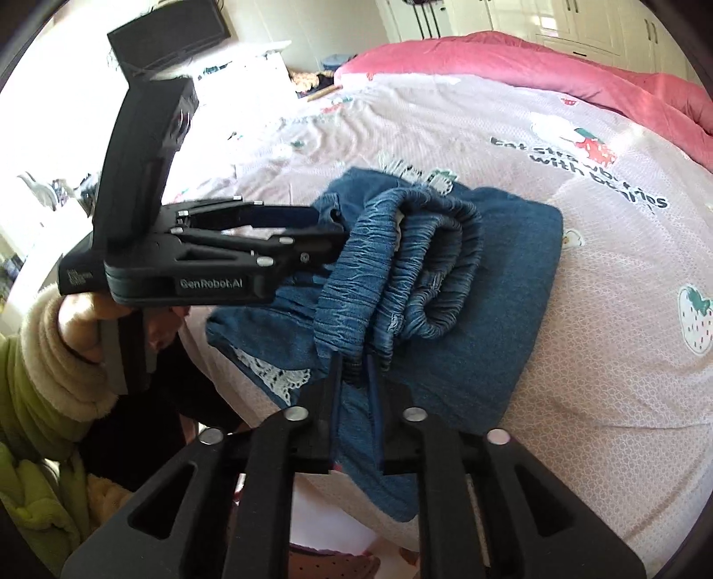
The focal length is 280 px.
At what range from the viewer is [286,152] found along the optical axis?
427 mm

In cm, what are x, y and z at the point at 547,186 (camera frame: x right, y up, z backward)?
(19.4, 10.7, -20.8)

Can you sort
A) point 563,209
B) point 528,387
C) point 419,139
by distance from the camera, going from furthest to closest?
point 419,139 → point 563,209 → point 528,387

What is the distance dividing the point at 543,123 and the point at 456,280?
0.380m

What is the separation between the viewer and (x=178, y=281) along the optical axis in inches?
3.69

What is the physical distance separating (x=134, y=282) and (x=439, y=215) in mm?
142

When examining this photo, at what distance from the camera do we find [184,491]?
0.046 metres

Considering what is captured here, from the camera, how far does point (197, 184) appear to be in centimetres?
47.0

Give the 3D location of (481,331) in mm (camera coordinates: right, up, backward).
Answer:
(68, -20, -134)

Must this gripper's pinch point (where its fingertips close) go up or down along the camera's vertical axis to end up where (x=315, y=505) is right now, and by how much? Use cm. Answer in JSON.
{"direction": "down", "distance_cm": 42.6}

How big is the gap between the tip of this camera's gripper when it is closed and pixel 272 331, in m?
0.059

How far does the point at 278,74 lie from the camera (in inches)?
50.07

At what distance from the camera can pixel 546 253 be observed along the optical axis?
0.470 feet

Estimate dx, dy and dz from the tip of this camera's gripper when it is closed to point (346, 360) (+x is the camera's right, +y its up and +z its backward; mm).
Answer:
(-4, 7, 13)

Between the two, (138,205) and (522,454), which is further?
(138,205)

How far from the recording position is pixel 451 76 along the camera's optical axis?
50.6 cm

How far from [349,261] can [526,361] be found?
4.18 inches

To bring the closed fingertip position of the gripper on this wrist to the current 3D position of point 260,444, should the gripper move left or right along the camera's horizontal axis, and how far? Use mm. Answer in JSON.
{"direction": "left", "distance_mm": 26}

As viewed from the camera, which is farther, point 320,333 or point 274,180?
point 274,180

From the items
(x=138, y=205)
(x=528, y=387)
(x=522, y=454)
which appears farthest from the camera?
(x=528, y=387)

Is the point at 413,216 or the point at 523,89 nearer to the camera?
the point at 413,216

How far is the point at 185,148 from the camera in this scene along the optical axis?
3.653 ft

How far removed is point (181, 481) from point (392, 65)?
0.968 meters

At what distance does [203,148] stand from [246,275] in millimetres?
1532

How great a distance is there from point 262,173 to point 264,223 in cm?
26.4

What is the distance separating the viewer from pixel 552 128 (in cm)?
27.1

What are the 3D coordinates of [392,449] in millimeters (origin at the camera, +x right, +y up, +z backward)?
(10, -42, -65)
